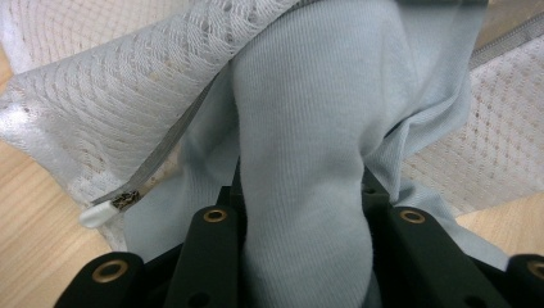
1. Give a pixel on the pale blue knitted cotton garment, and its distance along the optical axis in inches.
(302, 128), 2.7 in
2. Could you estimate how far the wooden table located at (31, 244) is from the camera? Give it in inches.
5.6 in.
